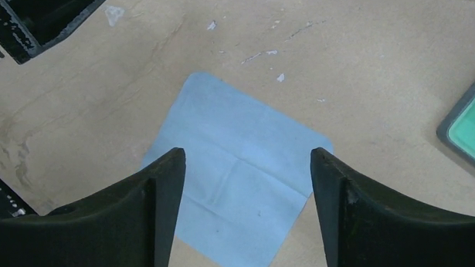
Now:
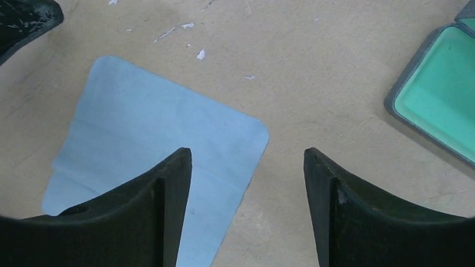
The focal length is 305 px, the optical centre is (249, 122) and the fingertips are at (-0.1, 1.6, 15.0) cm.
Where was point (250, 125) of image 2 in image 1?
[317, 141]
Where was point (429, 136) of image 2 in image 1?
out of view
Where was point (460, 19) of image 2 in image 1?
out of view
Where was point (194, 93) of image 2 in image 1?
[271, 109]
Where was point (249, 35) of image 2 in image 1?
[323, 65]
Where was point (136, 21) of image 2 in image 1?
[228, 45]
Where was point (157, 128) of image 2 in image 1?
[235, 136]
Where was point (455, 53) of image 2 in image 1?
out of view
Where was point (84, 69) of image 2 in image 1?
[179, 81]
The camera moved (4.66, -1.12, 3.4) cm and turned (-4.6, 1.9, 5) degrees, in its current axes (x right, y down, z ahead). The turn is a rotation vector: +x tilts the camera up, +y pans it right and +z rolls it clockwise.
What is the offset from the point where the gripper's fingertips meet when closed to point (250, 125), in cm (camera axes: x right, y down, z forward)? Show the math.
In image 1: (317, 141)
Lens distortion: small
With the camera's turn undone = (317, 141) rotated by (4.6, -1.9, -5) degrees = (307, 111)
Parallax in x = 307 - 250 = 57 px
Pixels from centre = 307 - 249 = 58 px
Depth = (focal length * move right - pixels from centre * move ahead) / parallax = (305 * 4.66 - 58 * 3.4) / 57 = (1421.3 - 197.2) / 57 = 1224.1 / 57 = 21.5 cm
Right of the camera = (x - centre x) * depth / focal length = (250 - 249) * 21.5 / 305 = 0.1 cm
Down from the camera = (y - centre y) * depth / focal length = (125 - 122) * 21.5 / 305 = 0.2 cm
From the fingertips = (right, down, depth) - fingertips = (0.1, 0.2, 21.5) - (-0.1, 1.6, 15.0) = (0.2, -1.4, 6.5) cm
Between the fingers? no
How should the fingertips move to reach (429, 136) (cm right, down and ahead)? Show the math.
In image 1: out of view, so can't triangulate
Depth ~ 19.6 cm
Right of the camera = (x - centre x) * depth / focal length = (429 - 249) * 19.6 / 305 = 11.6 cm
Down from the camera = (y - centre y) * depth / focal length = (136 - 122) * 19.6 / 305 = 0.9 cm
From the fingertips = (right, down, depth) - fingertips = (11.6, 0.9, 19.6) - (-0.1, 1.6, 15.0) = (11.7, -0.7, 4.6) cm
Between the fingers? no
